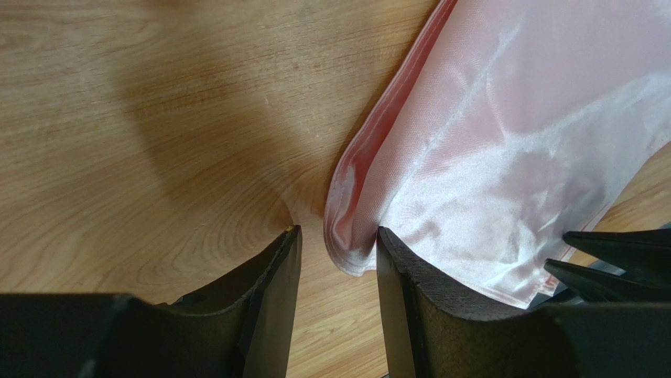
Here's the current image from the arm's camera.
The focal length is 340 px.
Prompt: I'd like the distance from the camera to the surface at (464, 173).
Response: ~183 millimeters

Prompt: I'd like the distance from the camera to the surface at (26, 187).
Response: ~105 millimeters

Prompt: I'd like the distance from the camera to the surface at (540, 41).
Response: ~163 millimeters

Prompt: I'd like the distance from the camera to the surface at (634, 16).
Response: ~182 millimeters

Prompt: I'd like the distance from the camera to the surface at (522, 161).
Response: ~200 millimeters

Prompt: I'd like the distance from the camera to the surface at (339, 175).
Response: ~152 millimeters

